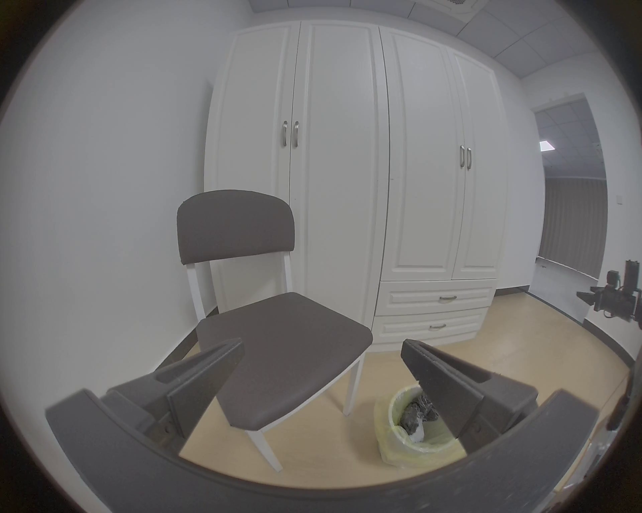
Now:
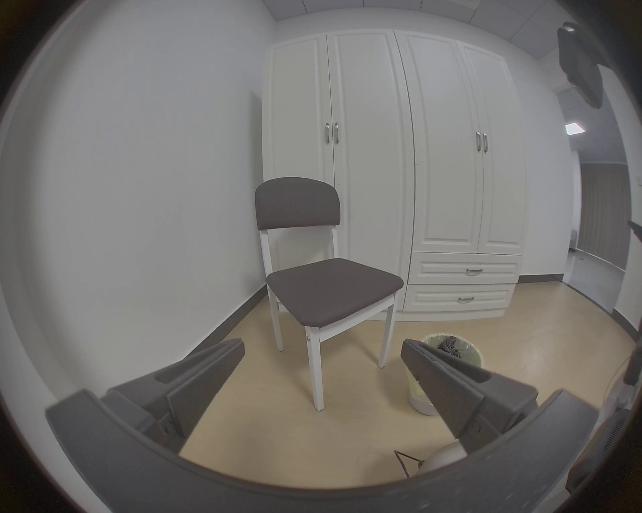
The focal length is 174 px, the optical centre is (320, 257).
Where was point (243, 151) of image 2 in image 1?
[188, 152]
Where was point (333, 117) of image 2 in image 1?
[294, 115]
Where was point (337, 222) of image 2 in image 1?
[290, 248]
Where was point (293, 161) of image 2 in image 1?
[240, 167]
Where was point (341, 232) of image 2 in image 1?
[296, 259]
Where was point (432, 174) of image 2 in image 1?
[408, 191]
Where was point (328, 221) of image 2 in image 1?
[278, 248]
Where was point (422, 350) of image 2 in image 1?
on the gripper
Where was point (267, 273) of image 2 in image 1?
[198, 317]
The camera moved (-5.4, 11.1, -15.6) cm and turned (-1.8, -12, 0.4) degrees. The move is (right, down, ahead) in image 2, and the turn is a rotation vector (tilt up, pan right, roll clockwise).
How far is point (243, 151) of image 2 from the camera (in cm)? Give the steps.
Match in image 1: (188, 152)
Lens distortion: too large to triangulate
Depth: about 99.0 cm
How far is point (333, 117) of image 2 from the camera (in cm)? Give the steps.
Match in image 1: (294, 115)
Lens distortion: too large to triangulate
Depth: about 72.5 cm
